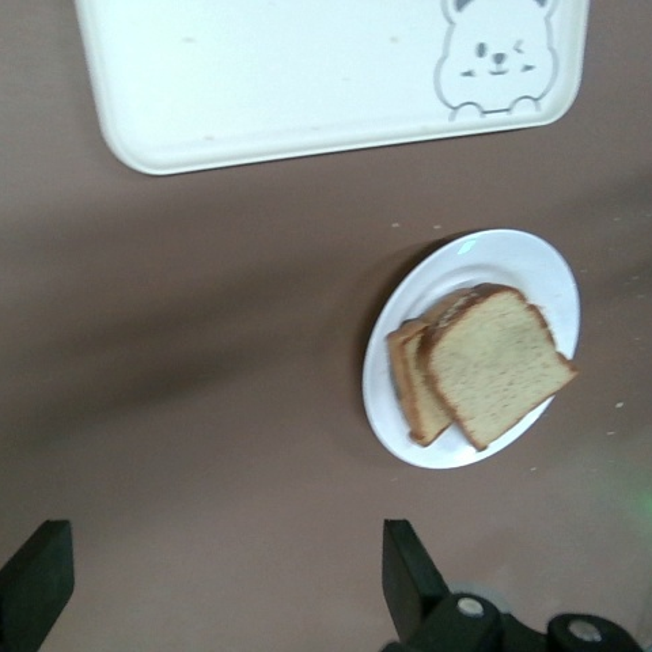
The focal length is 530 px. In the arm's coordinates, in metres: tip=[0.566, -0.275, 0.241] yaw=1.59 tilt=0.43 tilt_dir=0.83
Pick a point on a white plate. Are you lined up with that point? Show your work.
White plate: at (516, 258)
Where the gripper would land: (141, 301)
Error right in the image ≈ 0.315 m
Error up in the image ≈ 0.008 m
Image right, in the arm's axes = (cos(yaw), sin(yaw)) = (cos(1.59), sin(1.59)) = (-0.019, 1.000)
Image up, in the arm's axes = (-sin(yaw), cos(yaw)) = (-1.000, -0.019)
Move = error right × image right + error up × image up = 0.315 × (-0.019, 1.000) + 0.008 × (-1.000, -0.019) = (-0.014, 0.315) m
Target = tip + move = (0.566, -0.275) + (-0.014, 0.315) = (0.552, 0.040) m
Length of the move = √((-0.014)² + 0.315²) = 0.315 m
Lined up (within 0.02 m)? 0.315 ≥ 0.02, so no
